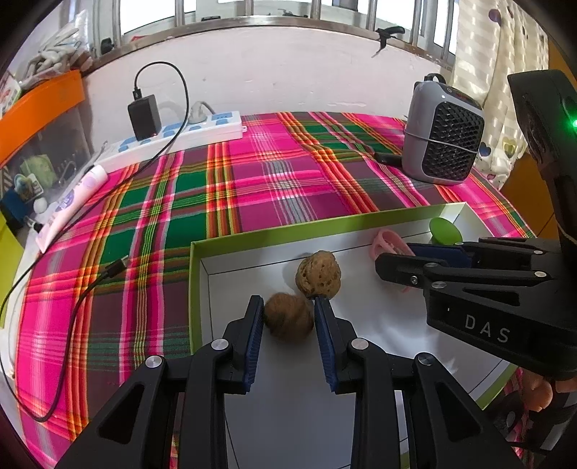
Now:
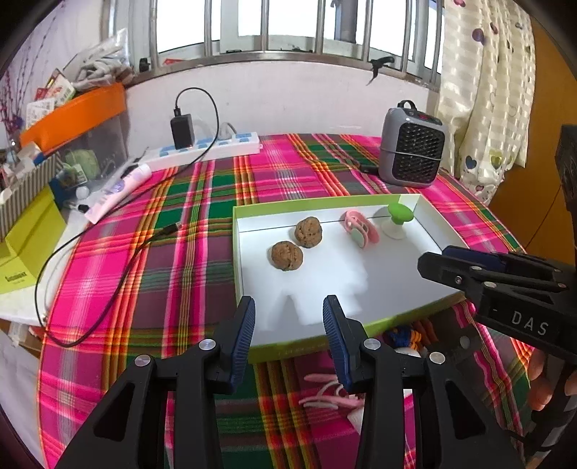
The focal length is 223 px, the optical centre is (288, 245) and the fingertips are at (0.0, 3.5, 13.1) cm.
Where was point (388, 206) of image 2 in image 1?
[430, 223]
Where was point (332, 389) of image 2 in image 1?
out of view
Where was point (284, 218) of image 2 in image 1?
[276, 250]
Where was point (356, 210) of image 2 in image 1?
[390, 230]
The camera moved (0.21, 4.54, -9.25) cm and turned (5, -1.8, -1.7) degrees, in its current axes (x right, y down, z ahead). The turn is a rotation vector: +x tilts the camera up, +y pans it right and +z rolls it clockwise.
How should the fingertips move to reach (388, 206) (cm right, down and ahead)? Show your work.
In image 1: (430, 223)
Lens distortion: too large to triangulate
Estimated depth ≈ 23.4 cm
Right of the camera ≈ 11.5 cm
Down from the camera ≈ -4.4 cm
Offset = (right, down, depth) - fingertips = (11.5, -4.4, 23.4) - (0.0, 3.5, 13.1) = (11.5, -7.9, 10.3) cm
Between the fingers? no
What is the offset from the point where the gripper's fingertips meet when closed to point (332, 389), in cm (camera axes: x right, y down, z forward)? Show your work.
In image 1: out of view, so can't triangulate
Estimated depth ≈ 12.6 cm
Right of the camera ≈ 3.0 cm
Down from the camera ≈ 9.8 cm
Offset = (right, down, depth) - fingertips = (3.0, 9.8, 12.6) - (0.0, 3.5, 13.1) = (3.0, 6.3, -0.5) cm
Between the fingers? no
